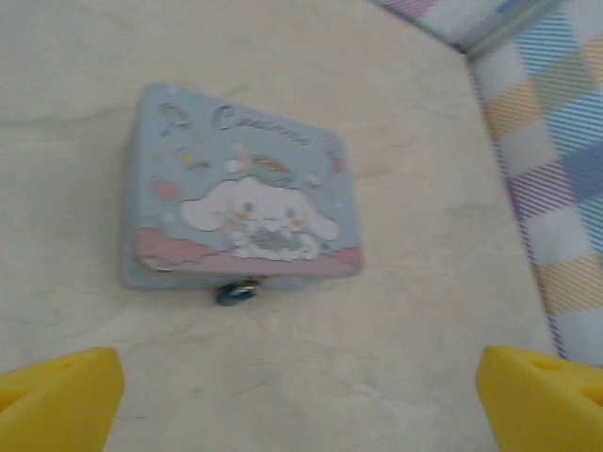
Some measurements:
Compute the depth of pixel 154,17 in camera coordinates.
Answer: Roughly 35 centimeters from the viewpoint.
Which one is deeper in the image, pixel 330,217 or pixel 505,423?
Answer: It would be pixel 330,217.
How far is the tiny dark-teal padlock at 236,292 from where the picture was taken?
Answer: It's roughly 27 centimeters from the lens.
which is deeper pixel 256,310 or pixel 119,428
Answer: Pixel 256,310 is the more distant one.
